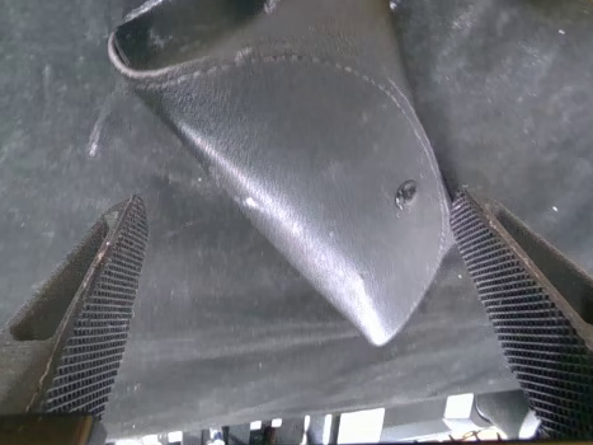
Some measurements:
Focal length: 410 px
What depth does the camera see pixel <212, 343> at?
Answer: Estimated at 22.8cm.
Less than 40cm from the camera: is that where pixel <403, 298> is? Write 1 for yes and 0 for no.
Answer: 1
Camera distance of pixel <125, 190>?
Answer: It's about 14.4cm away.
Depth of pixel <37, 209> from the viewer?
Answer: About 13.9cm.
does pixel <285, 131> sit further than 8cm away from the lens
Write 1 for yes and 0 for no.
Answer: 1
